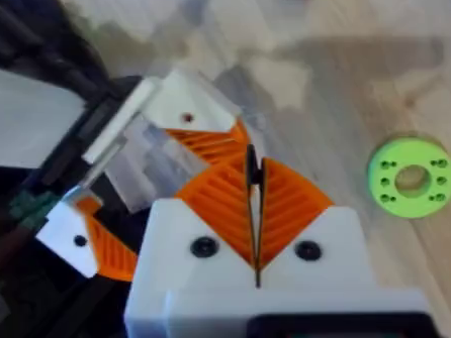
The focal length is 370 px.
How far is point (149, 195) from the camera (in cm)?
46.8
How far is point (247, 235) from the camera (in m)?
0.151
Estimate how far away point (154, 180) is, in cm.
46.2
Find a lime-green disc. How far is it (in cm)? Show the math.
Pixel: (407, 154)
Edges: (412, 137), (412, 217)
Size in pixels = 217 - 137 = 80 px
True size ≈ 8.9 cm
Distance from the camera = focal length · true size / size in pixels = 370 · 8.9 / 80 = 41.2 cm
